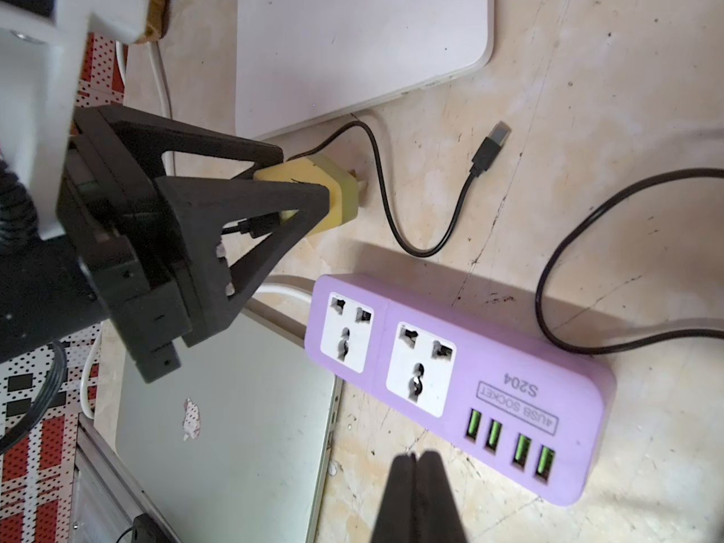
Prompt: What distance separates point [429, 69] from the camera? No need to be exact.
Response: 20 centimetres.

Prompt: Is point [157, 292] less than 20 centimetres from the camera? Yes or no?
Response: Yes.

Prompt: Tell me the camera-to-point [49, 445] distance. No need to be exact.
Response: 55 centimetres.

